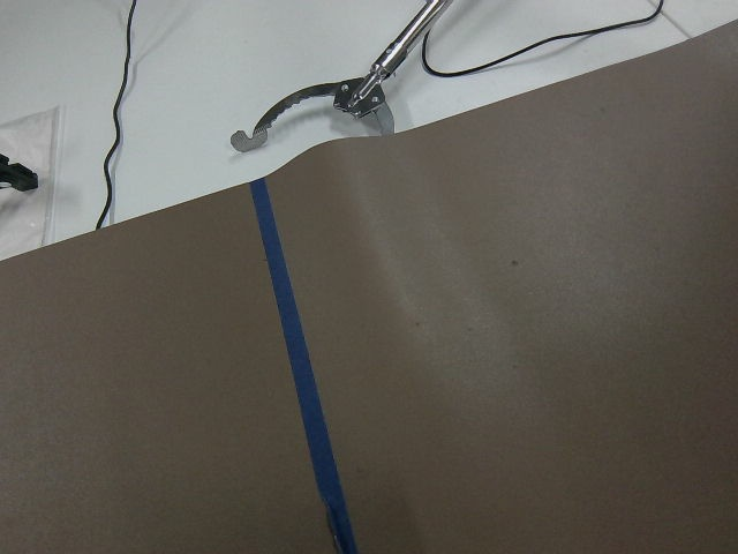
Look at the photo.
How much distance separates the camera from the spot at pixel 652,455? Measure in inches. roughly 8.8 in
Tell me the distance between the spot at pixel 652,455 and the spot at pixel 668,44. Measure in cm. roughly 44.2 cm
